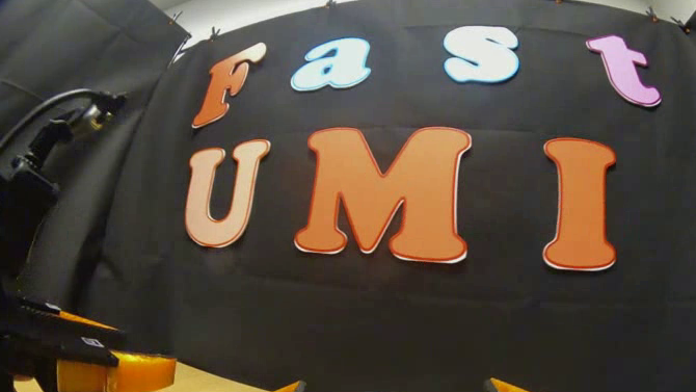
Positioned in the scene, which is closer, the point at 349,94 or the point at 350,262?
the point at 350,262

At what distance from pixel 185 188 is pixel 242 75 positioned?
451 mm

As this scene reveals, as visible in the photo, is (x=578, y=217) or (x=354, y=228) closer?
(x=578, y=217)

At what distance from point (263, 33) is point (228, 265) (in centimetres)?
91.2

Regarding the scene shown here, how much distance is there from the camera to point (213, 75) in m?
1.085

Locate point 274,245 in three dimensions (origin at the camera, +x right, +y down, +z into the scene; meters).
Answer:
(-0.176, 0.130, 0.770)

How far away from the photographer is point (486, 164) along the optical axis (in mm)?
629

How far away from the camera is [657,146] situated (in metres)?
0.488

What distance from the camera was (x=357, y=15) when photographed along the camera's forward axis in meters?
0.918

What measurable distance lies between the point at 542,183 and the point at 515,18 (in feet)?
1.849

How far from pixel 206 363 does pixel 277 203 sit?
547 millimetres

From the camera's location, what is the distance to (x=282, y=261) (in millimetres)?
752

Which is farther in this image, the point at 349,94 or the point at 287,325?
the point at 349,94

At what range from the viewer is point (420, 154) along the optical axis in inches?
27.05

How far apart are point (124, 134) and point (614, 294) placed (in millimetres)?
1551

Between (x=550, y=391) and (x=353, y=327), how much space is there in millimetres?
443

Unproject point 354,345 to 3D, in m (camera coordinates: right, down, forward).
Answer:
(0.007, 0.351, 0.628)

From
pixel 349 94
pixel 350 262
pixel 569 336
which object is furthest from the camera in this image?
pixel 349 94

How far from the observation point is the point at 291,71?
3.043 feet

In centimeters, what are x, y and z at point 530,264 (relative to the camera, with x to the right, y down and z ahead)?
(34.2, 13.9, 54.4)

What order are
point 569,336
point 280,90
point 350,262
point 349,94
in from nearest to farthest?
point 569,336 < point 350,262 < point 349,94 < point 280,90

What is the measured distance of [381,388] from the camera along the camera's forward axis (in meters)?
0.579

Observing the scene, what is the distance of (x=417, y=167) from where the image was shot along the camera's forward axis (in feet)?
2.234
